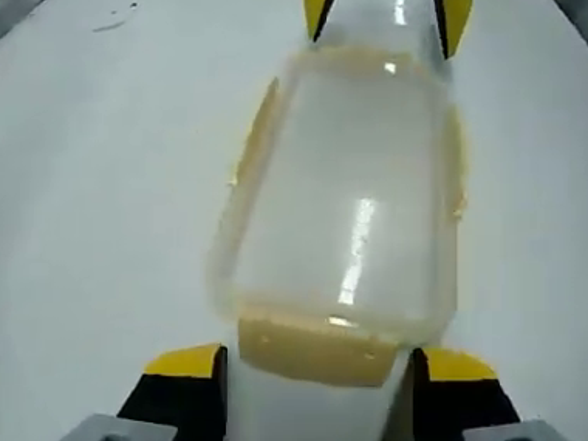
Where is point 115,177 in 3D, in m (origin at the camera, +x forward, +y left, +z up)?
(0.186, 0.115, 0.026)

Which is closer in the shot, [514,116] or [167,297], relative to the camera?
[167,297]

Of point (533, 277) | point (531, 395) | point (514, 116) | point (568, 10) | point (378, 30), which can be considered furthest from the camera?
point (568, 10)

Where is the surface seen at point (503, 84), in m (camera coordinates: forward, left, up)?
(0.193, -0.156, 0.101)

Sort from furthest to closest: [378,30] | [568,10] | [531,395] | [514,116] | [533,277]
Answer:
[568,10]
[378,30]
[514,116]
[533,277]
[531,395]

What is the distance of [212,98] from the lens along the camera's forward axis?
8.24 inches

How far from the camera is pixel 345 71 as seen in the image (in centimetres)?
20.8

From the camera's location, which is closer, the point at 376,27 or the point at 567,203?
the point at 567,203

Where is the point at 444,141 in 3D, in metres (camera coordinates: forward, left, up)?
(0.172, -0.087, 0.045)

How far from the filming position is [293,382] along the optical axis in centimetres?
12.3

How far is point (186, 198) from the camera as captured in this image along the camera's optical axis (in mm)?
171

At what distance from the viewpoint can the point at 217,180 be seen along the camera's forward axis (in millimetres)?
175

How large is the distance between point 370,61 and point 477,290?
171mm

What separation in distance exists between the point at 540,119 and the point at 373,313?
0.596 ft

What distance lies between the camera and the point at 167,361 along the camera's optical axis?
90 millimetres

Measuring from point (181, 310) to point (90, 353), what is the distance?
60 mm

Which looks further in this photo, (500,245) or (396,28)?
(396,28)

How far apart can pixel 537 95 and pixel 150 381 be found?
0.944 ft

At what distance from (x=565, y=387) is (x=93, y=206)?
0.914ft

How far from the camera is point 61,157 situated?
20.4cm

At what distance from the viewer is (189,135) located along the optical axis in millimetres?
194

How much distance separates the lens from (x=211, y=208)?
0.167 meters

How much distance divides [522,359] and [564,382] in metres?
0.031
